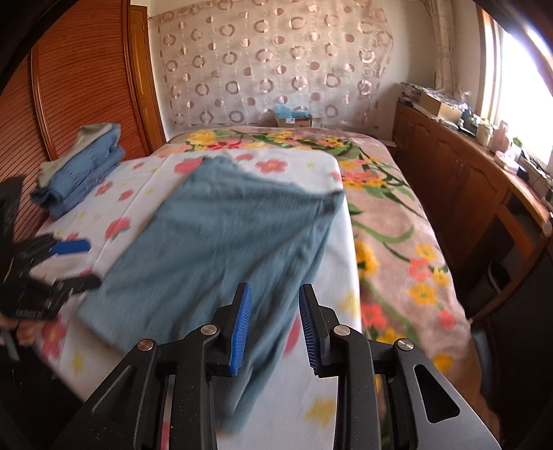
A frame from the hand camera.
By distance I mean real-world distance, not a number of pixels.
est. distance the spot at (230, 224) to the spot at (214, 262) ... 58 mm
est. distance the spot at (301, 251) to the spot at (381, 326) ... 327 mm
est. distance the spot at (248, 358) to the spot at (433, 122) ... 1765 mm
